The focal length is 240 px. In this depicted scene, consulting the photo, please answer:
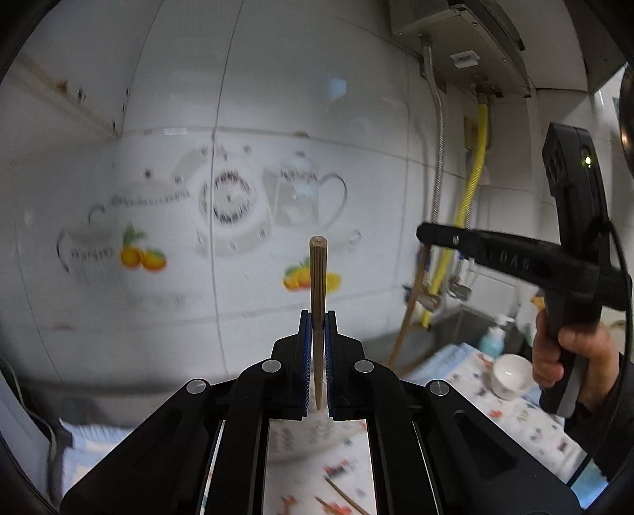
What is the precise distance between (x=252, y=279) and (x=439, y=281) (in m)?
0.413

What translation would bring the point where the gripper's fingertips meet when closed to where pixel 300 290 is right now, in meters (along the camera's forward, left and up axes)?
(0.236, 0.028, -0.018)

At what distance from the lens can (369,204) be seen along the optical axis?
1.274 feet

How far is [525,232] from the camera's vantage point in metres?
0.455

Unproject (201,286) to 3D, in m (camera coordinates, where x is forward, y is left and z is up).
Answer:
(0.292, 0.153, -0.039)

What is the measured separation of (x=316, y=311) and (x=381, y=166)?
33.7 centimetres

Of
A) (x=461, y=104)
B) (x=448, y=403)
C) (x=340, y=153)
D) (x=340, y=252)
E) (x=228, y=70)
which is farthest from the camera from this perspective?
(x=461, y=104)

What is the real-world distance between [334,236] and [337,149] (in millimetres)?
132

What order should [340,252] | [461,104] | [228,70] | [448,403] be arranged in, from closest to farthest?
[448,403] → [228,70] → [340,252] → [461,104]

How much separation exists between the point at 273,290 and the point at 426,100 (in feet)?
1.563

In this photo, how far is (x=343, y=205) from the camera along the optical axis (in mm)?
365

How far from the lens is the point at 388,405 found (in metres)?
0.060

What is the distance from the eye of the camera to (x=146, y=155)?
0.217 meters

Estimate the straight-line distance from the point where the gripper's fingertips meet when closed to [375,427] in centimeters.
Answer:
7.6

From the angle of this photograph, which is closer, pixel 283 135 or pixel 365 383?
pixel 365 383

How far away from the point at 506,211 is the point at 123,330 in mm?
831

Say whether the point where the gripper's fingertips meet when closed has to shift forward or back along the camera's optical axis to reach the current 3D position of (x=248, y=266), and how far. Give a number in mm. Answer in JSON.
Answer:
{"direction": "forward", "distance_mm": 188}

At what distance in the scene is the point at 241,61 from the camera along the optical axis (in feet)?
0.769

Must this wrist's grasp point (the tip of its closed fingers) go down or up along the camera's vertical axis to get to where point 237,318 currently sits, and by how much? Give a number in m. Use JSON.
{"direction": "down", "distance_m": 0.054}

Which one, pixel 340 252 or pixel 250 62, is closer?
pixel 250 62

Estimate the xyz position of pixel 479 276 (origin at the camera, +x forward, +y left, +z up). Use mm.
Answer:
(589, -457, -58)

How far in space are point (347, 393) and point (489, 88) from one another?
2.078ft

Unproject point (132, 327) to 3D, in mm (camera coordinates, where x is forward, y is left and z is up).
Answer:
(253, 255, -98)

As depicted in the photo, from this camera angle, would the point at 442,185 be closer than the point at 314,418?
No

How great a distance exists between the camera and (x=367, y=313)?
17.75 inches

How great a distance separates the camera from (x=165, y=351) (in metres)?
0.283

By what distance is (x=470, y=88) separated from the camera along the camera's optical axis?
0.400m
